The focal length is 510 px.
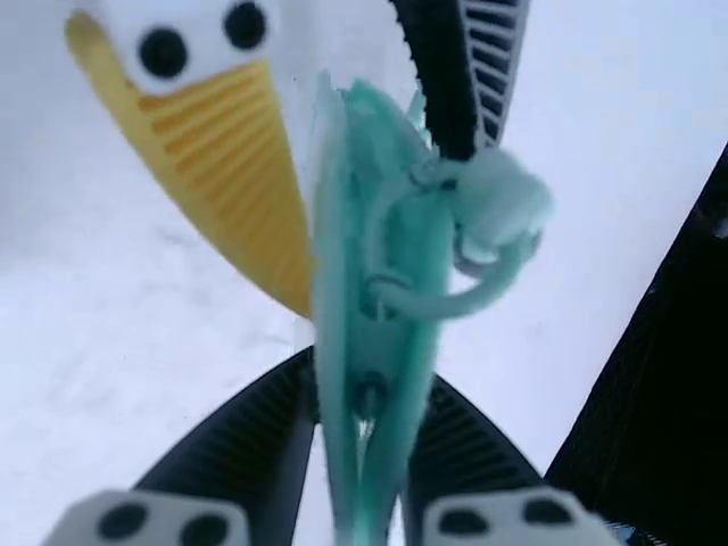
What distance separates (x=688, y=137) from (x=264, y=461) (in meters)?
0.464

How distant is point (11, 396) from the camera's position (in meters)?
0.259

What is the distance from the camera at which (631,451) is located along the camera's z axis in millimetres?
650

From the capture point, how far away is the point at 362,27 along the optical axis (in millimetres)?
275

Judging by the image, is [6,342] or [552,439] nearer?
[6,342]

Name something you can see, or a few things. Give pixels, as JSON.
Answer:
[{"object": "teal pouch", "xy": [375, 228]}]

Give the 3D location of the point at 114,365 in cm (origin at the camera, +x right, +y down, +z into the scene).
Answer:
(-14.1, 5.0, 27.8)

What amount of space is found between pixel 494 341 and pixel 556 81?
0.197 metres

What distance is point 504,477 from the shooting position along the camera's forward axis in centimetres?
8.7

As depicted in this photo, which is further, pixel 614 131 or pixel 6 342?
pixel 614 131

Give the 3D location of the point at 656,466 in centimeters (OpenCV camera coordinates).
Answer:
(33.7, 23.2, 61.6)

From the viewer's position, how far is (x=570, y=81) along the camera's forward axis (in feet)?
1.157

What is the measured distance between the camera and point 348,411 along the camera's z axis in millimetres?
114

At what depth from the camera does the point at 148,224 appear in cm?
25.9

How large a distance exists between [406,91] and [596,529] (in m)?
0.267

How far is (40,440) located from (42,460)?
1.3 cm

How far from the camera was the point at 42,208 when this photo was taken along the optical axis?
0.768ft

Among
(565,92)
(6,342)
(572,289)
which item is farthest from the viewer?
(572,289)
